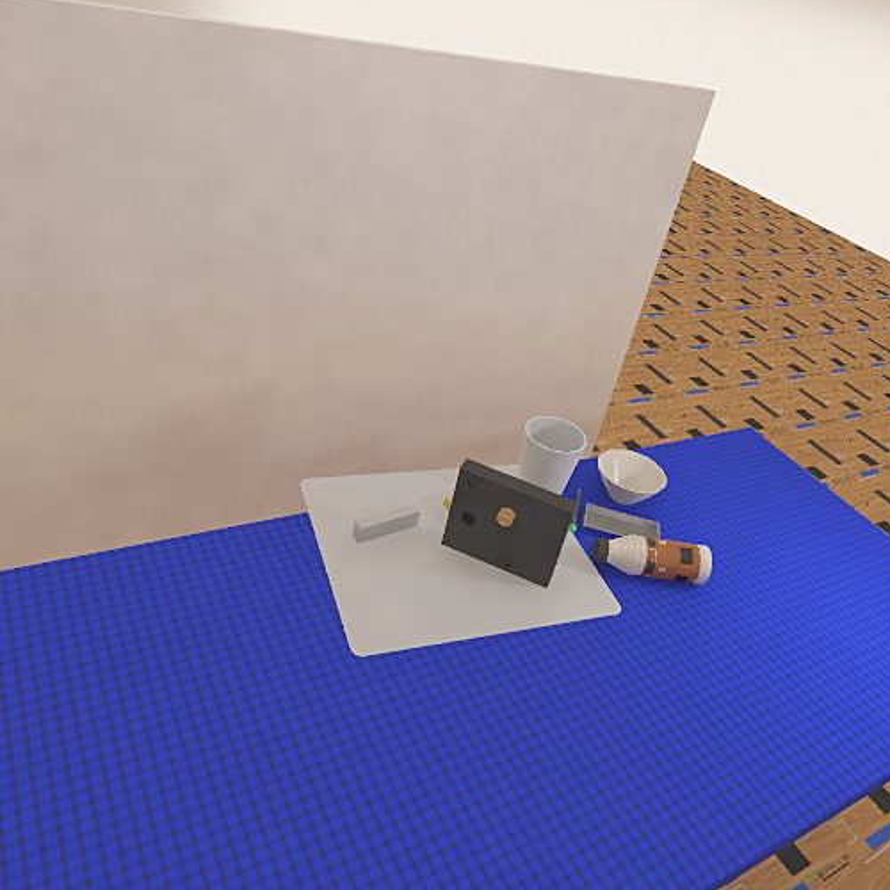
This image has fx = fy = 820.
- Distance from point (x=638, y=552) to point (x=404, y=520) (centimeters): 29.5 cm
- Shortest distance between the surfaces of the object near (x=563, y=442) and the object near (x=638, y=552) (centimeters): 9.3 cm
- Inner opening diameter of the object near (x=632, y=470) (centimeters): 10.0 cm
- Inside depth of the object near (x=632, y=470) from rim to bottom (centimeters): 4.6 cm
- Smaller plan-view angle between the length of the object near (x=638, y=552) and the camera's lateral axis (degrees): 1°
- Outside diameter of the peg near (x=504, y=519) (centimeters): 2.0 cm
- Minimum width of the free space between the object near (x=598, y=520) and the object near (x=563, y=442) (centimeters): 3.7 cm
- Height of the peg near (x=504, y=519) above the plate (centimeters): 1.0 cm
